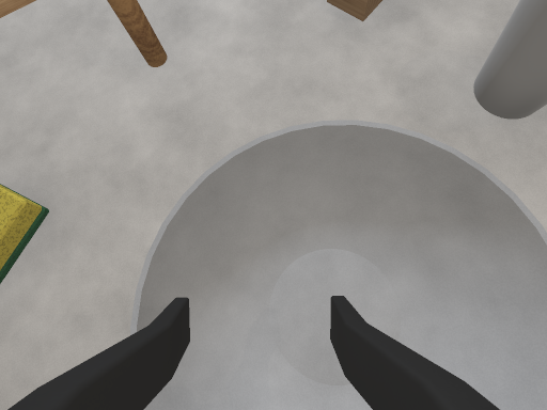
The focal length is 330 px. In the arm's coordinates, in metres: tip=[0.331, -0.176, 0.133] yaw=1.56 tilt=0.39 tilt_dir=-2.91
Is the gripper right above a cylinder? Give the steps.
Cylinder: pixel (140, 31)
Going straight down, the gripper lands at: (273, 315)
Error right in the picture: about -0.092 m
Error up in the picture: about 0.199 m
Picture right, in the arm's axes = (cos(yaw), sin(yaw)) = (cos(1.56), sin(1.56)) = (0.011, 1.000)
Picture up, in the arm's axes = (-sin(yaw), cos(yaw)) = (-1.000, 0.011)
Move = error right * picture right + error up * picture up = -0.092 * (0.011, 1.000) + 0.199 * (-1.000, 0.011) = (-0.200, -0.090) m
New position = tip + move = (0.331, -0.176) + (-0.200, -0.090) = (0.131, -0.266) m
Length of the move = sqrt((-0.200)^2 + (-0.090)^2) = 0.219 m
Lined up (within 0.02 m)? 0.219 >= 0.02, so no
